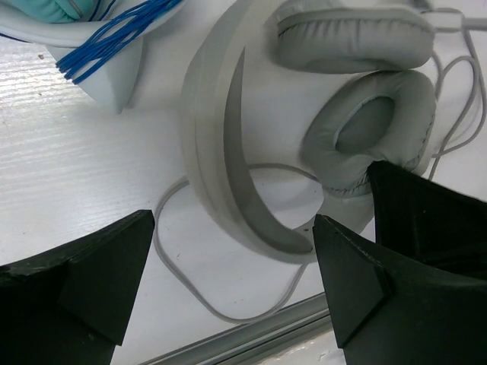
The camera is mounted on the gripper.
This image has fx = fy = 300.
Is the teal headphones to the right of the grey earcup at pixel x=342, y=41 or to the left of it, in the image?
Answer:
left
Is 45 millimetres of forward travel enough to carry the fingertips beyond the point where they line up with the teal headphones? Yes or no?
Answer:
no
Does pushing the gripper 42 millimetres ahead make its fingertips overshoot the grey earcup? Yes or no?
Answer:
no
